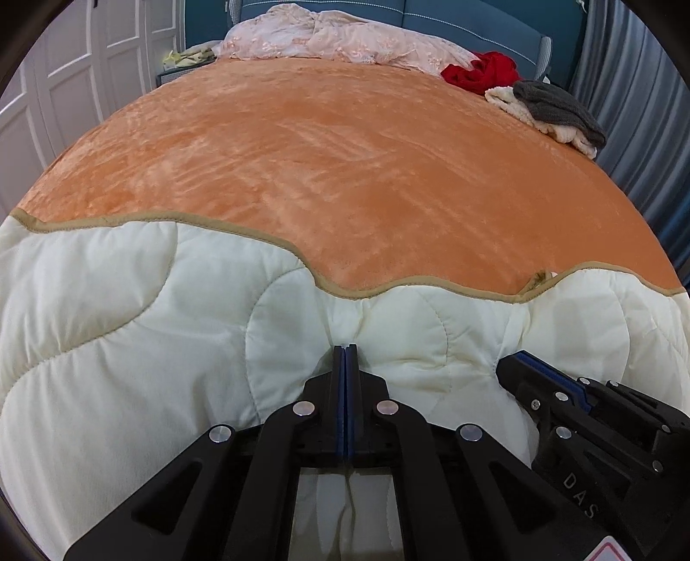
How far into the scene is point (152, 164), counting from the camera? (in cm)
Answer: I'd estimate 20.8 cm.
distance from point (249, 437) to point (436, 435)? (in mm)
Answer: Around 56 mm, point to point.
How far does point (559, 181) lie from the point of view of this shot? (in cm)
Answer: The camera is 32.6 cm from point (559, 181).
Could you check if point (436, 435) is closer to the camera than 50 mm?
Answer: No.
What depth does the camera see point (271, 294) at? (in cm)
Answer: Its depth is about 11.9 cm.
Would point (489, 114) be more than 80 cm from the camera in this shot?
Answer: No.
